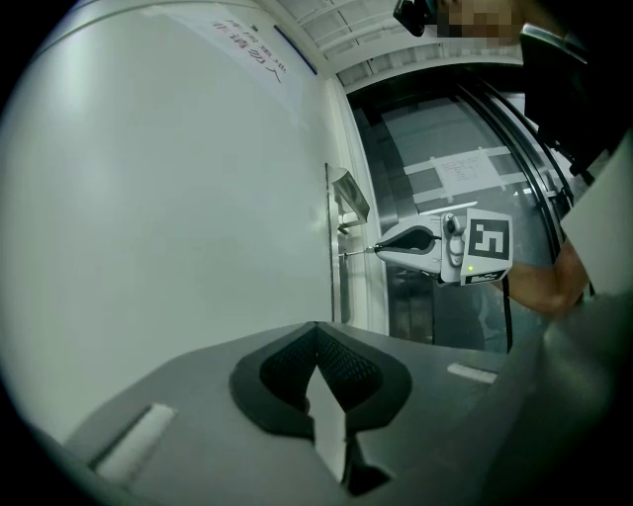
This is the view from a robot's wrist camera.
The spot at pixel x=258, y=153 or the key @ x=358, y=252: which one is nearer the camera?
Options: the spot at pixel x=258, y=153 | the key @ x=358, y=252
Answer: the spot at pixel x=258, y=153
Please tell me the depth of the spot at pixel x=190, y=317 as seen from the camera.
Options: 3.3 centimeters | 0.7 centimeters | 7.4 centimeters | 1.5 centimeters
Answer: 7.4 centimeters
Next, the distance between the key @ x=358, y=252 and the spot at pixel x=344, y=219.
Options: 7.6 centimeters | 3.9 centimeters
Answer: 7.6 centimeters
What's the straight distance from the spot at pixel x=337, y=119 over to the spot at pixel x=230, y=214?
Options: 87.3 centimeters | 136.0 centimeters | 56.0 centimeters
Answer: 56.0 centimeters
